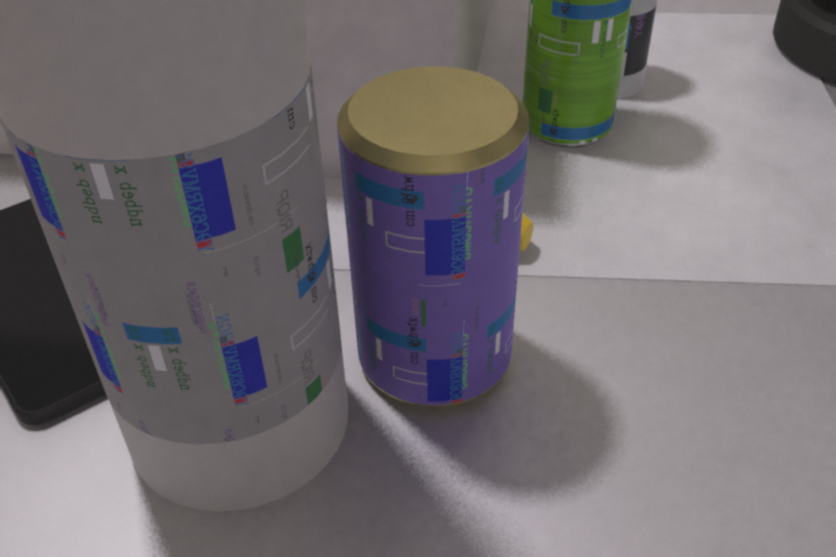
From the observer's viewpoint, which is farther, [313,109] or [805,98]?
[805,98]

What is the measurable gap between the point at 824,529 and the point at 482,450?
12.5cm

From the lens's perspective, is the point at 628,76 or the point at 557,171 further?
the point at 628,76

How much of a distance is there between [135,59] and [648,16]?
0.375m

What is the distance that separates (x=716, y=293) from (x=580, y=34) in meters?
0.148

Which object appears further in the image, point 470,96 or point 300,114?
point 470,96

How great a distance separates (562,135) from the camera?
0.488 metres

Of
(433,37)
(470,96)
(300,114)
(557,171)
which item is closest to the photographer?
(300,114)

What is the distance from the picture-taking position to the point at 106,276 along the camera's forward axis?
9.83 inches

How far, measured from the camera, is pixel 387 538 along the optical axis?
0.314 m

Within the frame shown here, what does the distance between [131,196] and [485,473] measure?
174mm

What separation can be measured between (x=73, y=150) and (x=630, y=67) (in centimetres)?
38.2

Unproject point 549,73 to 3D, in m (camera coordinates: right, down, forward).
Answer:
(0.070, -0.109, 0.468)

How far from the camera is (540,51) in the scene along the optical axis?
1.525 ft

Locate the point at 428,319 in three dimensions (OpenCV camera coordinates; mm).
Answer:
(4, 15, 321)

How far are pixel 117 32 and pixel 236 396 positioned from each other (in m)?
0.128

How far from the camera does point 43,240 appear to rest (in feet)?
1.415

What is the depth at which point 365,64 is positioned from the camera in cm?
43.0

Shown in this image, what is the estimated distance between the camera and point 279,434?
30.6cm

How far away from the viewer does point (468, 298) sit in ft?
1.041

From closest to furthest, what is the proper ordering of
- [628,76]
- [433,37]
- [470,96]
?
1. [470,96]
2. [433,37]
3. [628,76]

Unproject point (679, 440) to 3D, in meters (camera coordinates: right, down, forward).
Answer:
(0.102, 0.064, 0.344)

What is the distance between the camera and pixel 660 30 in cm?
60.3
